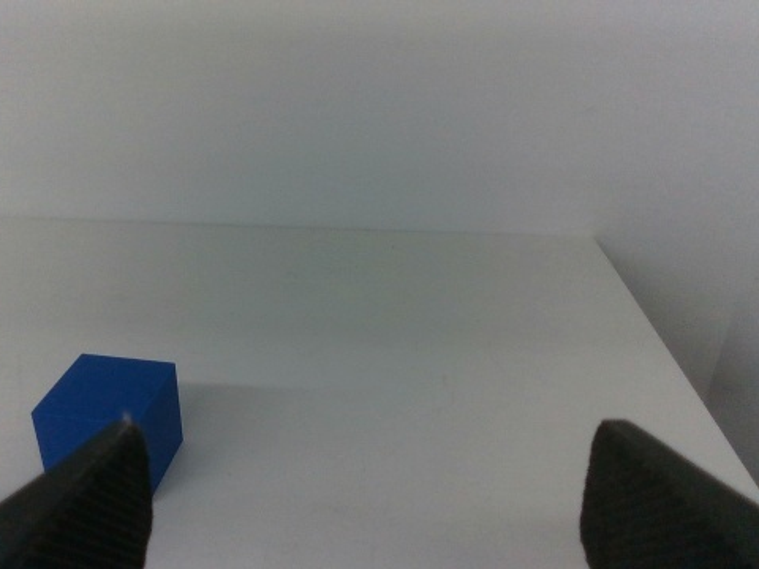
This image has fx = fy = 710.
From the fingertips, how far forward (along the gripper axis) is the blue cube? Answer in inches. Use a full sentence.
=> Ignoring sideways offset, the blue cube is ahead of the fingertips along the gripper's axis by 8.1 inches.
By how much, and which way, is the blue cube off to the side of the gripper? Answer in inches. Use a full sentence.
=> Lining my fingers up with the blue cube takes a sideways move of 4.4 inches left.
